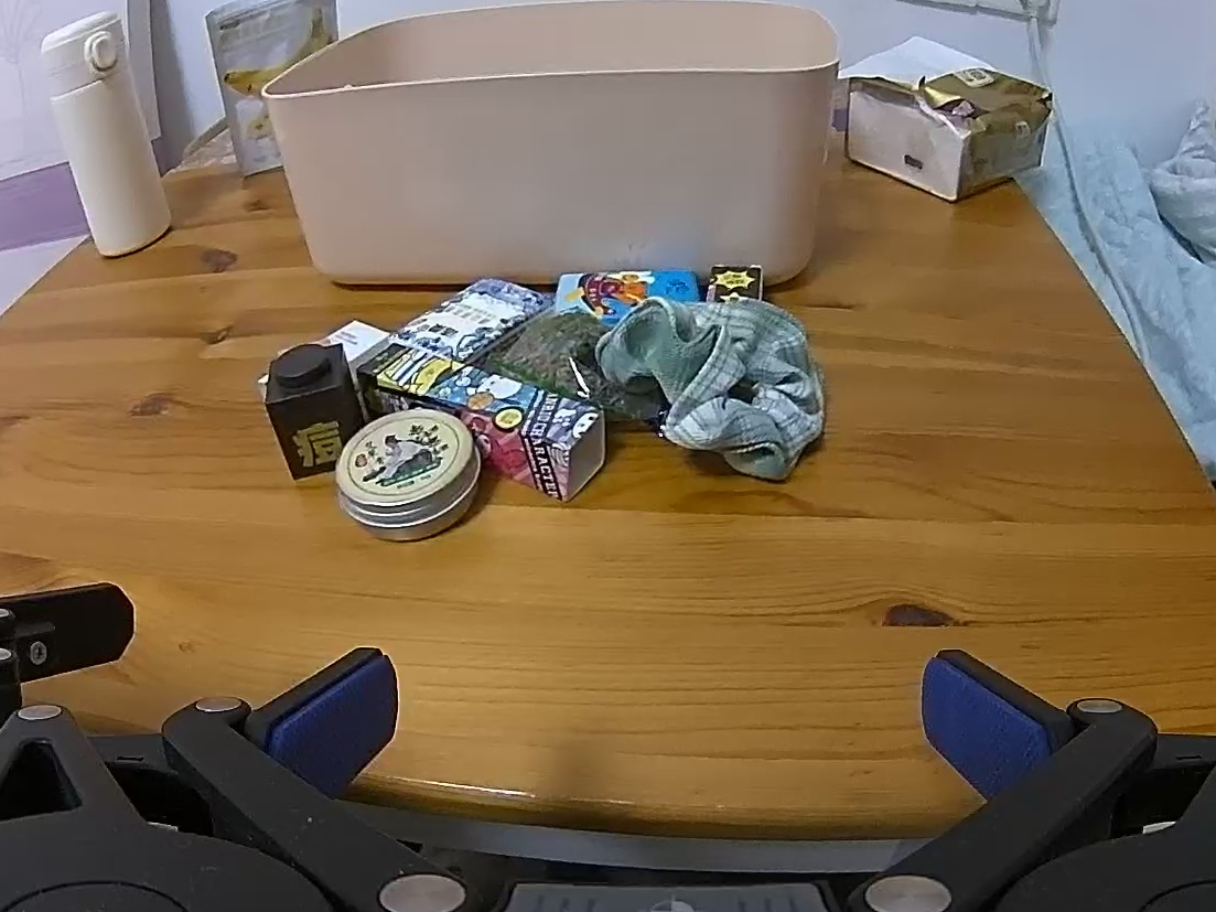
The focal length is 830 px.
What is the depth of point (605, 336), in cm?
30.6
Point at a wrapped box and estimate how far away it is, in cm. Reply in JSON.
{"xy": [944, 133], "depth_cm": 48.6}
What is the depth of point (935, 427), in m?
0.329
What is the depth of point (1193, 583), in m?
0.260
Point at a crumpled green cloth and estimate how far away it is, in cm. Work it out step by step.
Position in the image: (729, 382)
Edge pixels: (617, 326), (824, 420)
Apparent size = sqrt((824 - 617)**2 + (420 - 326)**2) = 227 px
True size ~ 8.6 cm
Distance from the camera = focal length * true size / apparent size = 830 * 8.6 / 227 = 31.4 cm
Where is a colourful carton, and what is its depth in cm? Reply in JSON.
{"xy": [503, 415], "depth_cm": 30.2}
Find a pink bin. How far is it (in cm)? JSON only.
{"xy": [558, 156], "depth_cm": 35.4}
